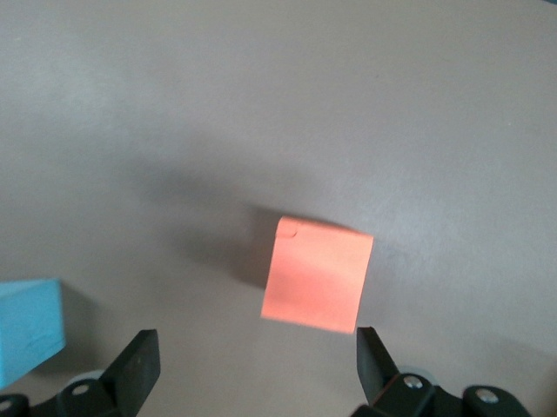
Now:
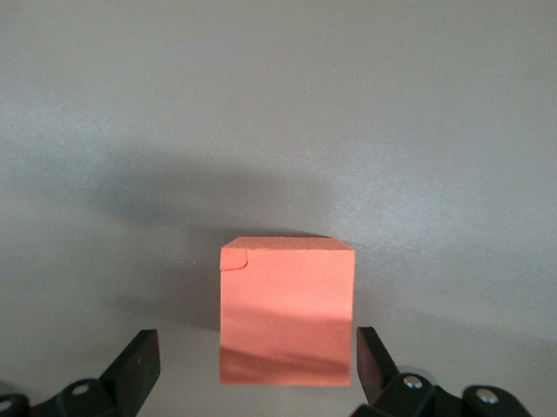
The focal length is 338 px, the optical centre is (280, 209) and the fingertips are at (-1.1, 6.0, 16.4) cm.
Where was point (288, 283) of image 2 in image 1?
[322, 253]
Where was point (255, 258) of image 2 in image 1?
[302, 231]
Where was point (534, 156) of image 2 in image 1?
[522, 194]
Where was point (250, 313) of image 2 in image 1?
[291, 270]
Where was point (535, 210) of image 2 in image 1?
[515, 236]
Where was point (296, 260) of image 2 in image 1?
[330, 238]
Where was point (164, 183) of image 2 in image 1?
[232, 166]
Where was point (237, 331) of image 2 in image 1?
[280, 281]
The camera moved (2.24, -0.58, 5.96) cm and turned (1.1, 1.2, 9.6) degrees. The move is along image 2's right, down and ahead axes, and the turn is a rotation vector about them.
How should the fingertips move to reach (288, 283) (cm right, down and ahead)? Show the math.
Same point in image 1: (322, 253)
Lens distortion: small
With the camera's turn undone = (322, 253) rotated by (-1.1, -1.2, -9.6) degrees = (322, 252)
Disparity in x = 322 − 288 = 34 px
Pixels from centre = 322 − 280 = 42 px
Depth = (focal length × move right − pixels from centre × move ahead) / disparity = (338 × 2.24 − 42 × 5.96) / 34 = (757.12 − 250.32) / 34 = 506.8 / 34 = 14.9 cm
Right of the camera = (x − centre x) × depth / focal length = (288 − 280) × 14.9 / 338 = 0.4 cm
Down from the camera = (y − centre y) × depth / focal length = (283 − 209) × 14.9 / 338 = 3.3 cm
From the fingertips = (right, down, depth) − fingertips = (0.4, 3.3, 14.9) − (-1.1, 6.0, 16.4) = (1.5, -2.7, -1.5) cm
If I closed now, would that point be between the fingertips? no
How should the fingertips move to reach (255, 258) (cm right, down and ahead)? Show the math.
Same point in image 1: (302, 231)
Lens distortion: small
With the camera's turn undone = (302, 231) rotated by (-1.1, -1.2, -9.6) degrees = (299, 234)
Disparity in x = 299 − 255 = 44 px
Pixels from centre = 299 − 280 = 19 px
Depth = (focal length × move right − pixels from centre × move ahead) / disparity = (338 × 2.24 − 19 × 5.96) / 44 = (757.12 − 113.24) / 44 = 643.88 / 44 = 14.6 cm
Right of the camera = (x − centre x) × depth / focal length = (255 − 280) × 14.6 / 338 = -1.1 cm
Down from the camera = (y − centre y) × depth / focal length = (258 − 209) × 14.6 / 338 = 2.1 cm
From the fingertips = (right, down, depth) − fingertips = (-1.1, 2.1, 14.6) − (-1.1, 6.0, 16.4) = (0.0, -3.9, -1.8) cm
If I closed now, would that point be between the fingertips? no
